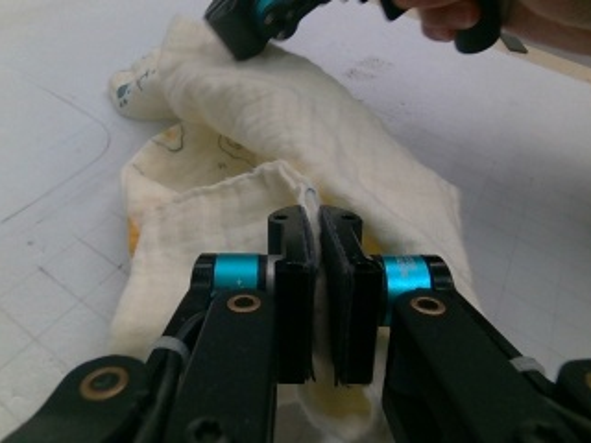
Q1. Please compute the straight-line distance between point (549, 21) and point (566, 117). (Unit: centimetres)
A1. About 16.2 centimetres

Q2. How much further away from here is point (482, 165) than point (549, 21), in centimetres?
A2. About 6.5 centimetres

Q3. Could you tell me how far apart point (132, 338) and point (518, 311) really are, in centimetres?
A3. About 16.7 centimetres

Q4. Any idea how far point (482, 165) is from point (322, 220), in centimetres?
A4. About 20.1 centimetres

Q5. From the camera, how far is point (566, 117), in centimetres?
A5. About 32.8 centimetres

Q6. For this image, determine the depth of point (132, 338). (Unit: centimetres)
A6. About 11.3 centimetres

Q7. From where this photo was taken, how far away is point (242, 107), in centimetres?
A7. About 16.0 centimetres

